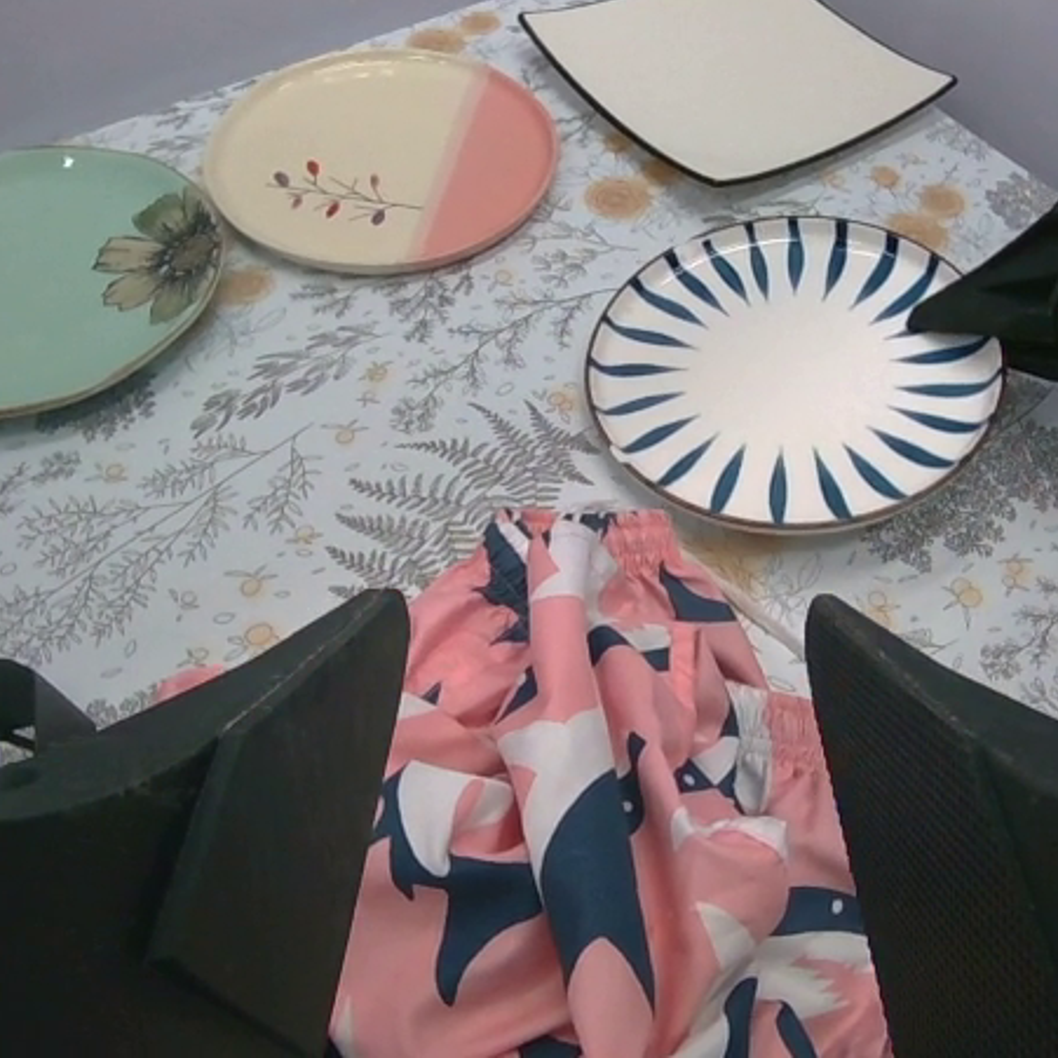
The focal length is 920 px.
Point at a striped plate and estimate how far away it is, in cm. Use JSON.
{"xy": [763, 388], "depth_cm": 47.2}
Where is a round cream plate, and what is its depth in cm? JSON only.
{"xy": [369, 160], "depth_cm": 55.2}
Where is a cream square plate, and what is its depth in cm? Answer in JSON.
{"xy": [723, 66], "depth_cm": 62.2}
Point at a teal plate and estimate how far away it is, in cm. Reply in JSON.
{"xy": [45, 270], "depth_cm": 48.7}
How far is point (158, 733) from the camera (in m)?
0.09
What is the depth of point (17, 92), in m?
0.55
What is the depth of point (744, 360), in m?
0.48
